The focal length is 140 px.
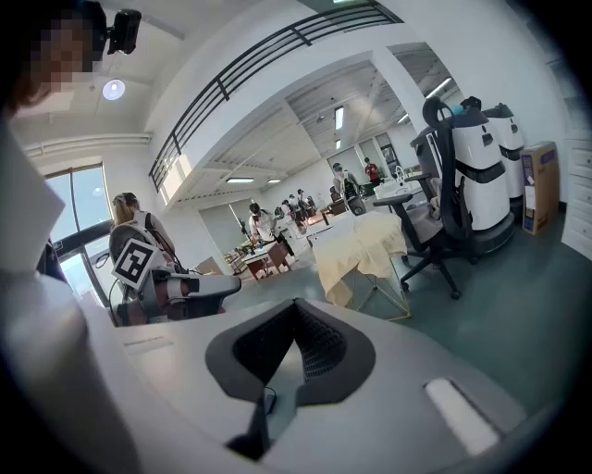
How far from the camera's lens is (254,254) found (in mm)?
2372

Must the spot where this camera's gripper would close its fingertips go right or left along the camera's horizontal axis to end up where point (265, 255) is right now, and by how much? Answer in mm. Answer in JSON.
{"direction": "left", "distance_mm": 510}

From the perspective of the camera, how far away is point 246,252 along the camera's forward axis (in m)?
4.991

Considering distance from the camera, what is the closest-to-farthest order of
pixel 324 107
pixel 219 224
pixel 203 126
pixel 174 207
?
pixel 203 126
pixel 324 107
pixel 174 207
pixel 219 224

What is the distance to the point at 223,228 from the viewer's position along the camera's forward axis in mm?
4713

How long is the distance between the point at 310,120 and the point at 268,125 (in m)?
1.171

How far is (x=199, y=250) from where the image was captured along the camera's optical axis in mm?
3614

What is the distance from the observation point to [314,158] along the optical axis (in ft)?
16.633

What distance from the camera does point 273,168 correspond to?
505.5cm

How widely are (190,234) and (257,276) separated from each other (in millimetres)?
2602

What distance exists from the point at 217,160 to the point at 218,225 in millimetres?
2494

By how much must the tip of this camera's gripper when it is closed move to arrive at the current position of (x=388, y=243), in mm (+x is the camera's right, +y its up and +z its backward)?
(391, 1, -416)

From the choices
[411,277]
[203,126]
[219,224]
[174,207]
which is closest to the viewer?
[411,277]

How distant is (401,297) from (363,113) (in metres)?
4.835

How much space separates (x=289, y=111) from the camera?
207.8 cm

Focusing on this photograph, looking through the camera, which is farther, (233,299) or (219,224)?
(219,224)

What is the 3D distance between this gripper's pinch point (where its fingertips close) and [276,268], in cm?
229.8

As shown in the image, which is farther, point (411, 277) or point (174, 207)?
point (174, 207)

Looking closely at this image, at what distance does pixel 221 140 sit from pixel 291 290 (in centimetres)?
247.3

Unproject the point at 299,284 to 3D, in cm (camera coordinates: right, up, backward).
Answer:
(4.2, -72.0, -179.4)

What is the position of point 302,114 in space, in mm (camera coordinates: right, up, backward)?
(124, 2437, -2431)

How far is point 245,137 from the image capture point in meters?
2.423

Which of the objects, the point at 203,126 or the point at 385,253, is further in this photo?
the point at 203,126

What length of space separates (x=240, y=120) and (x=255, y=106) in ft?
0.993

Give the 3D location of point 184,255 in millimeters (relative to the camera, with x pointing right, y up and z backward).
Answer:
(-3002, -681, -3150)

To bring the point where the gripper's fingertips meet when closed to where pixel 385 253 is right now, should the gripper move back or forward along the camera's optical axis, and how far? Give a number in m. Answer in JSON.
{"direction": "forward", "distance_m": 0.396}

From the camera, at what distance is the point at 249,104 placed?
58.80 inches
